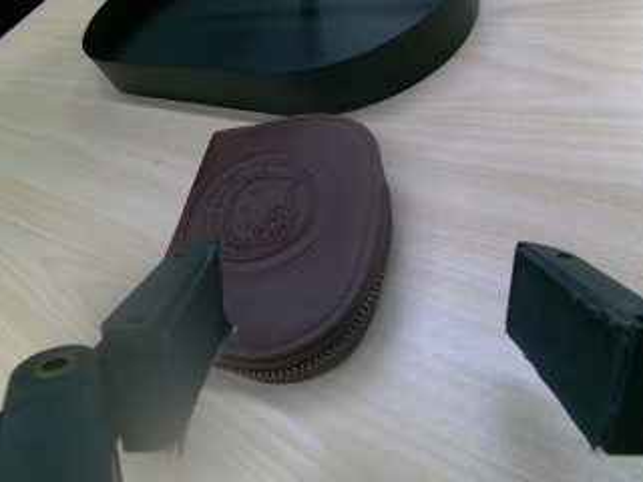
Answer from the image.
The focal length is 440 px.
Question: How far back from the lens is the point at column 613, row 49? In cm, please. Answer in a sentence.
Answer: In this image, the depth of the point at column 613, row 49 is roughly 18.9 cm.

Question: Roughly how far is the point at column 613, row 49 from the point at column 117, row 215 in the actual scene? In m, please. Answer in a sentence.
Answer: In the real scene, the point at column 613, row 49 and the point at column 117, row 215 are separated by 0.257 m, point to point.

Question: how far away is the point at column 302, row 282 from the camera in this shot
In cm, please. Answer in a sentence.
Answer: The estimated depth of the point at column 302, row 282 from the camera is 14.6 cm.

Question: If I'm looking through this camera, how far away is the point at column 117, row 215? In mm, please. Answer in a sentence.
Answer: Seen from the camera, the point at column 117, row 215 lies at a depth of 242 mm.

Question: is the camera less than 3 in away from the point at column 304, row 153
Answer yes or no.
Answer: no

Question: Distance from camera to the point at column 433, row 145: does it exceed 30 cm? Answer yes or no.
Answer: no

